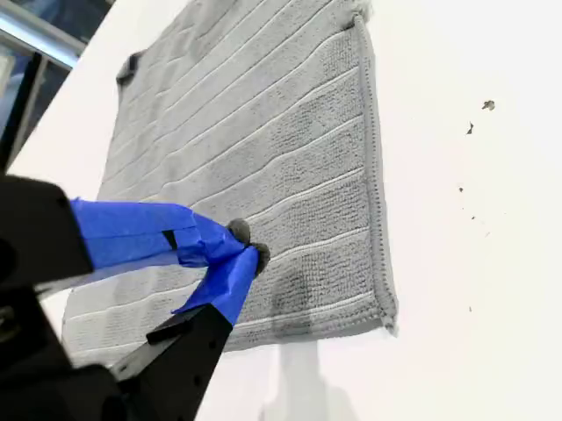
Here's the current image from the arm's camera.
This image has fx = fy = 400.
what is distance of the towel located at (246, 132) to the camera
9.2 inches
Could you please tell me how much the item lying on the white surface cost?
I'm sorry, but the photo doesn't show what it cost, so I can't tell.
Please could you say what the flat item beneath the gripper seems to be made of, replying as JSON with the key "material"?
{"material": "fabric"}
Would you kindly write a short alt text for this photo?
A gripper with blue-covered fingers hovers over a grey striped cloth on a white surface marked with a few dark specks.
